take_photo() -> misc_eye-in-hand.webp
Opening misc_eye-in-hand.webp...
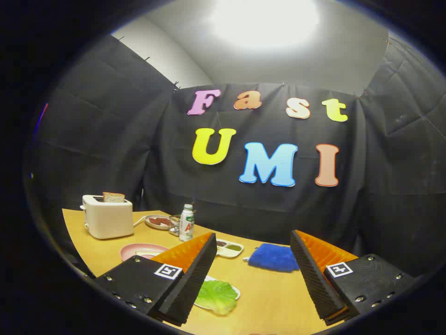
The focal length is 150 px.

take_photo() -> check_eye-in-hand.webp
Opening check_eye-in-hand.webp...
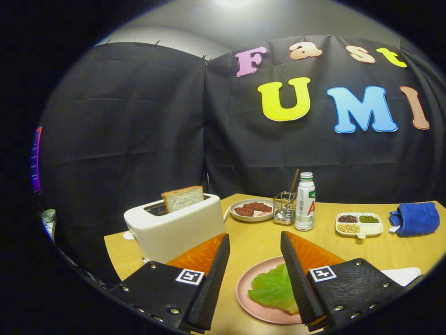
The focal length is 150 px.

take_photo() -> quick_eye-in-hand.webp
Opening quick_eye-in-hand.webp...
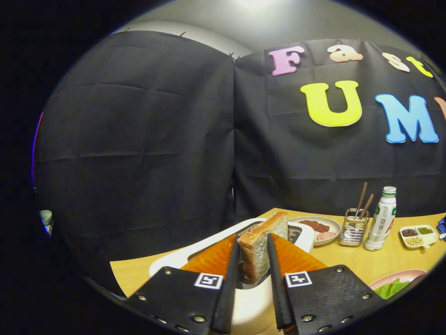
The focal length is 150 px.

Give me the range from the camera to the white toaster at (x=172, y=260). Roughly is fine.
5 in

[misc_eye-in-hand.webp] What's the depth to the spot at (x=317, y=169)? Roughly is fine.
28 in

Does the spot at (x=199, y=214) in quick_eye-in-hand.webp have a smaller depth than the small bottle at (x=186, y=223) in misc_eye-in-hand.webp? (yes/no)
no

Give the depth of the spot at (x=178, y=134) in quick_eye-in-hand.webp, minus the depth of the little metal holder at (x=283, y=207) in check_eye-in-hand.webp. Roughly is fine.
8 in

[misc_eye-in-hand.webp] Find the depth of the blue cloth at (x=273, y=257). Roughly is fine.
15 in

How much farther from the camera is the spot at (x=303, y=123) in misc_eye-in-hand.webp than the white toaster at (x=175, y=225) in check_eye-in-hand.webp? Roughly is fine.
23 in

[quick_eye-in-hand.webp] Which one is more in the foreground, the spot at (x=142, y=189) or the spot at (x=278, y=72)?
the spot at (x=142, y=189)

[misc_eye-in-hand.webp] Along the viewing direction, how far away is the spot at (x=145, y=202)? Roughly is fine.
43 in

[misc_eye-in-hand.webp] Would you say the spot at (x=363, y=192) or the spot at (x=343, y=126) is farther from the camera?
the spot at (x=343, y=126)

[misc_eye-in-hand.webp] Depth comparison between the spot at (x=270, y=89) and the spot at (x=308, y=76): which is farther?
the spot at (x=308, y=76)

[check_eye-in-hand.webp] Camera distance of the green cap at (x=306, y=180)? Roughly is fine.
14 in

